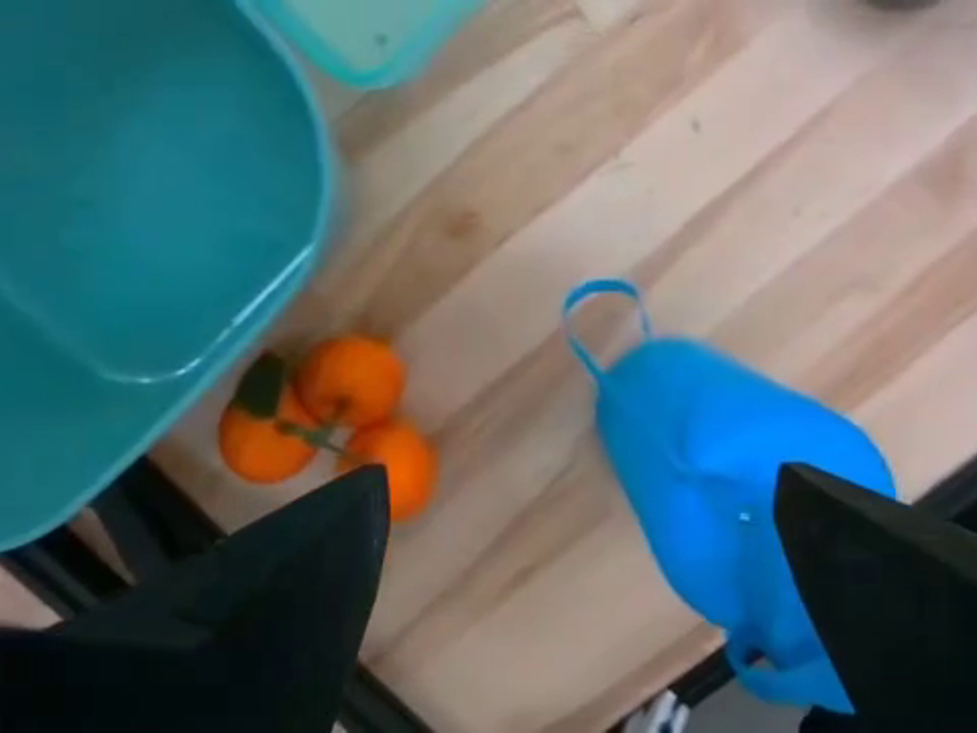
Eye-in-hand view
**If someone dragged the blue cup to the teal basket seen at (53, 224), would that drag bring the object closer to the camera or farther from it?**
Farther

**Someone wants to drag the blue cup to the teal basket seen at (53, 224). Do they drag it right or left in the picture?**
Left

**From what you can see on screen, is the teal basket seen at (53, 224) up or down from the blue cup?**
Up

